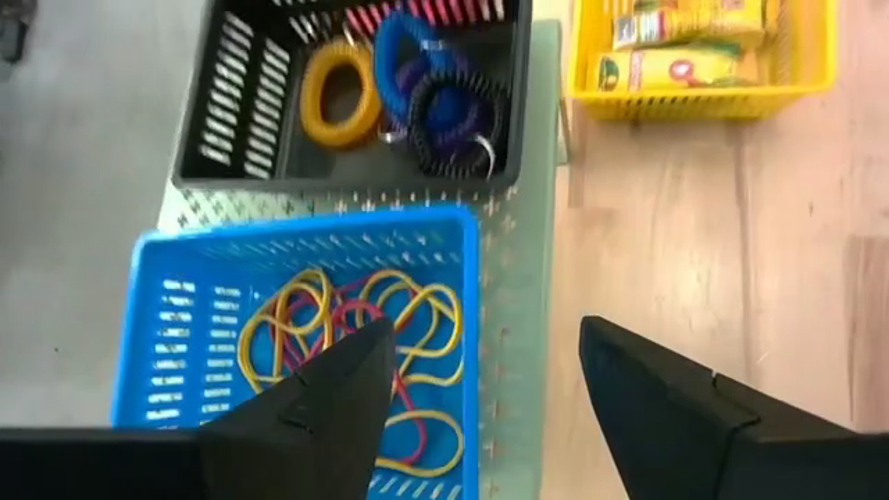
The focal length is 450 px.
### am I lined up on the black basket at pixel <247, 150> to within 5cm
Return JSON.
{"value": false}

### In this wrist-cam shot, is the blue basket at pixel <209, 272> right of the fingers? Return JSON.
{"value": false}

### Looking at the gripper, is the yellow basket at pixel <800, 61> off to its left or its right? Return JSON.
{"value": "right"}

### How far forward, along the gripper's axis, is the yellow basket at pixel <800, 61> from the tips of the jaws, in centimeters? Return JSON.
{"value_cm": 21.6}

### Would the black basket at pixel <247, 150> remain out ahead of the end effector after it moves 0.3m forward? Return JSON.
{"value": false}

